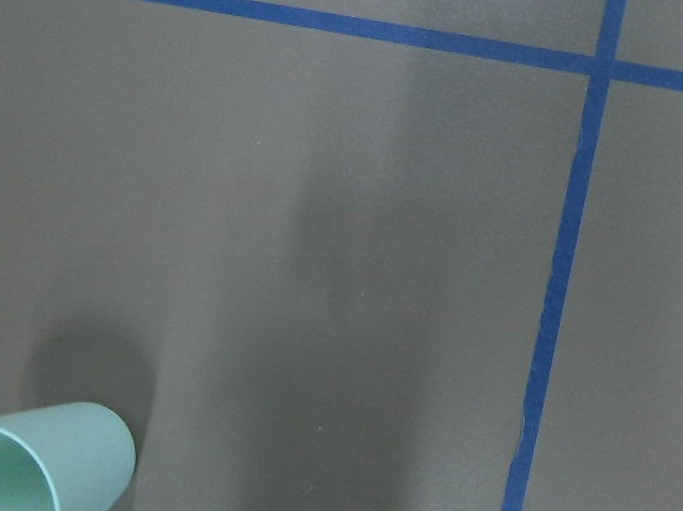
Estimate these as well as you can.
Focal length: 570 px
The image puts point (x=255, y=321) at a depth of 30.9 cm.
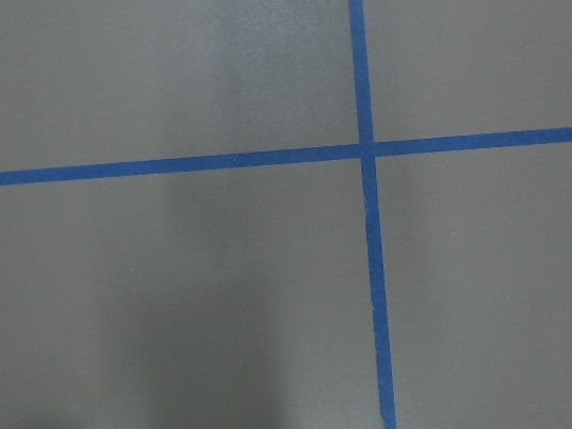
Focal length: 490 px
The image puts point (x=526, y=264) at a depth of 33.2 cm.
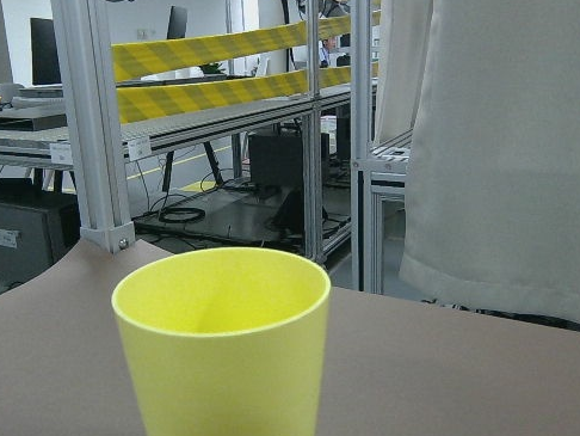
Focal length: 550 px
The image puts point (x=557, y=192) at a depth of 86.8 cm.
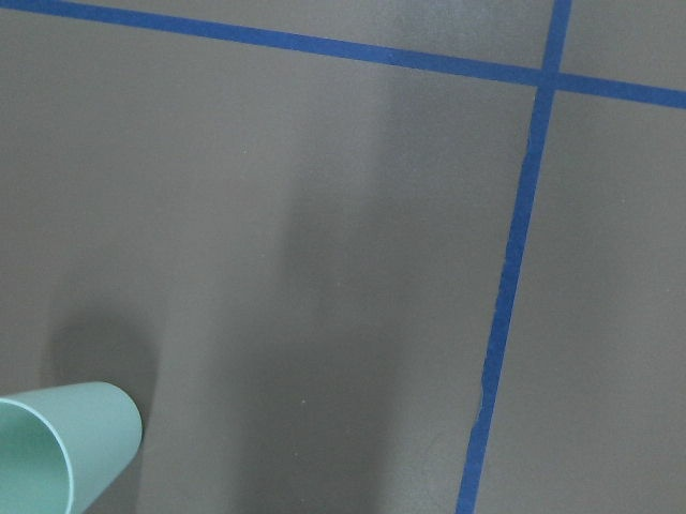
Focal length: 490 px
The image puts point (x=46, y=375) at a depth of 31.3 cm.
